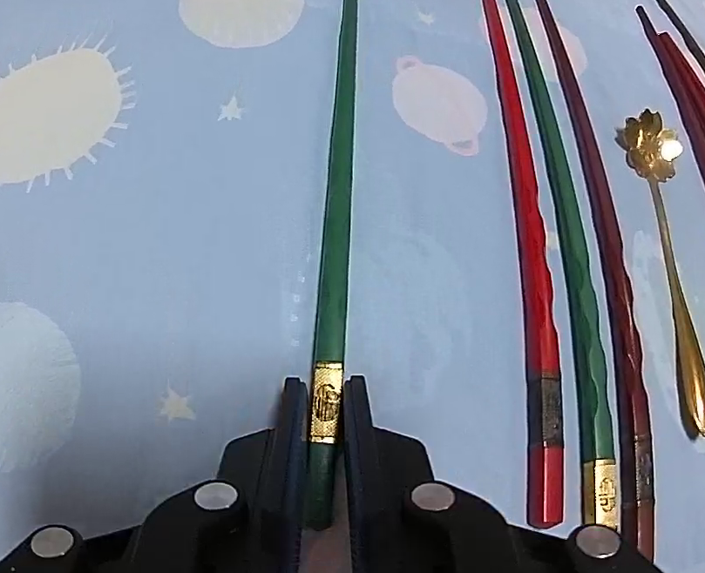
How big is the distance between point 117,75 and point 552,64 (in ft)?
0.547

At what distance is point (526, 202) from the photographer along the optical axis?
0.158 m

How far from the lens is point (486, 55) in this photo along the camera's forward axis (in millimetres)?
189

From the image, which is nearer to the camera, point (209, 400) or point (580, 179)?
point (209, 400)

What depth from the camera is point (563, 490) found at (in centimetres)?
12.2

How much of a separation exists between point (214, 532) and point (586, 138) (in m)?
0.172

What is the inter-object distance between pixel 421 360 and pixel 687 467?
0.291 feet

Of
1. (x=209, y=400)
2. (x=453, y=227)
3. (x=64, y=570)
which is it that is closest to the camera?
(x=64, y=570)

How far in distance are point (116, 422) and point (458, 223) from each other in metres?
0.108

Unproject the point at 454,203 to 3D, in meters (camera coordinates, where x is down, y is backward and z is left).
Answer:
(-0.025, -0.157, -0.031)

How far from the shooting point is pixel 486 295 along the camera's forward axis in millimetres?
145

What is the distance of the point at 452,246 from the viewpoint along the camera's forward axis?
0.150m

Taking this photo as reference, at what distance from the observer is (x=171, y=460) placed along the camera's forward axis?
11.7 cm

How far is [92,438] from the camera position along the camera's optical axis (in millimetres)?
116

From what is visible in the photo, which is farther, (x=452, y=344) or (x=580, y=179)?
(x=580, y=179)

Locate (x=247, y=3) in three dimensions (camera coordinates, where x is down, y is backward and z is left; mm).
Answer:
(-111, -186, 40)

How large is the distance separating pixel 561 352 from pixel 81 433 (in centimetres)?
12.7

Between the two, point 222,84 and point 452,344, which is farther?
point 222,84

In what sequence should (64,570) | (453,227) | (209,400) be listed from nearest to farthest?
(64,570), (209,400), (453,227)

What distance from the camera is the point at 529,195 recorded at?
159 mm

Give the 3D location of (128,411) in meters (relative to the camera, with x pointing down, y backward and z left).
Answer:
(0.031, -0.120, 0.054)

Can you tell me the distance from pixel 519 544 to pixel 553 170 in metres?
0.130

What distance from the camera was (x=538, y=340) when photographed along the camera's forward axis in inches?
5.44
